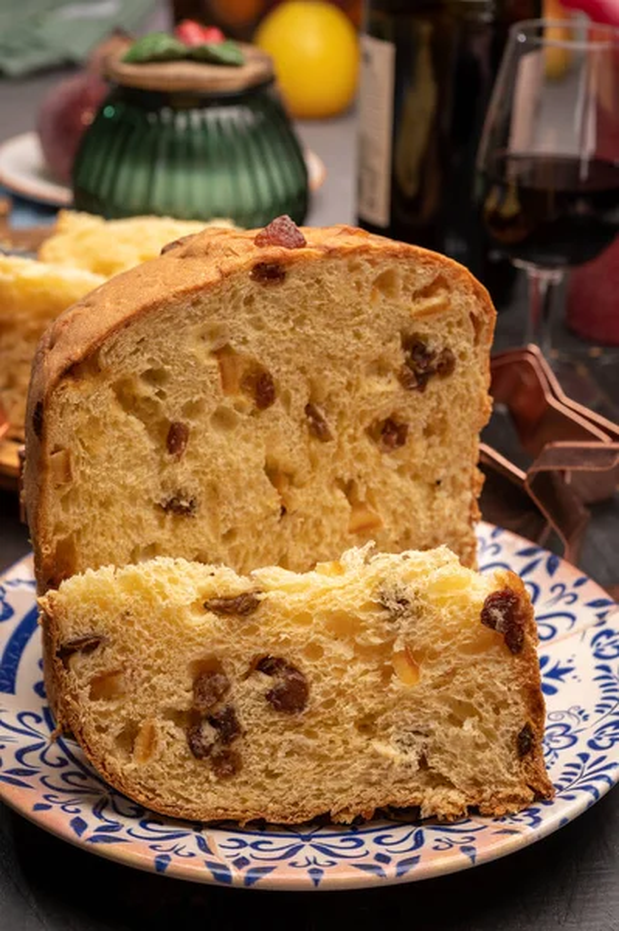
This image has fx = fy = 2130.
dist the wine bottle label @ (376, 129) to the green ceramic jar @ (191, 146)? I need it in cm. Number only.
8.6

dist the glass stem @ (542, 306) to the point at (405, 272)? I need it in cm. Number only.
25.9

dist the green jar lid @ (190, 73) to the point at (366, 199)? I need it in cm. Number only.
10.3

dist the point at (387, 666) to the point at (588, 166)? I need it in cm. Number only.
32.2

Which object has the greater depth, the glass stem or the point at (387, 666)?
glass stem

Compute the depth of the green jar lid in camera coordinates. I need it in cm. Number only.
98.1

